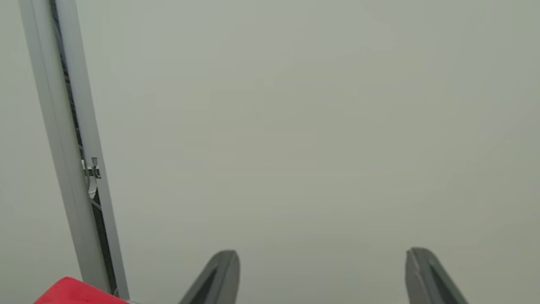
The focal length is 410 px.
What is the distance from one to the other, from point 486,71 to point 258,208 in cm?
41.6

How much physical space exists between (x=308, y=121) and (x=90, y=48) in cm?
33.1

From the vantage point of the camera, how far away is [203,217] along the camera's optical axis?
69.2cm

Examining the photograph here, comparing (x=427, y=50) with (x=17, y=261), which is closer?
(x=427, y=50)

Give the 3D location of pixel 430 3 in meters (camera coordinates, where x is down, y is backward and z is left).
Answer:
(-0.214, -0.621, -0.234)

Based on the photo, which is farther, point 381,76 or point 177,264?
point 177,264

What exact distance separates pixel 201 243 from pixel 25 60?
365 mm

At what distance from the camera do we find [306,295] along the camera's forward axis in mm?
705

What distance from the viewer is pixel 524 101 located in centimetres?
63.1

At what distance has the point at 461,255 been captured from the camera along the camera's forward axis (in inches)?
26.69

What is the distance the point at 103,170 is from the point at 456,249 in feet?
1.970

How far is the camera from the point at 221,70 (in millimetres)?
654

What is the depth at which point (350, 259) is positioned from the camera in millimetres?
690

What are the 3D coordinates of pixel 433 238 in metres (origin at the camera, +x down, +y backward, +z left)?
(0.146, -0.674, -0.281)

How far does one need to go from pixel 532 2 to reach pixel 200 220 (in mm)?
606

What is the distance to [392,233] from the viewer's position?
26.76 inches

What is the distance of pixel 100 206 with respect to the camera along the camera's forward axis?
702 millimetres

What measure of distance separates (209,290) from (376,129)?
1.958ft

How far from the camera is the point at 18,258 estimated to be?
70.3cm

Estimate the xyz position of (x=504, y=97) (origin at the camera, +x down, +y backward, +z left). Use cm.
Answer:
(-8.7, -63.2, -36.5)
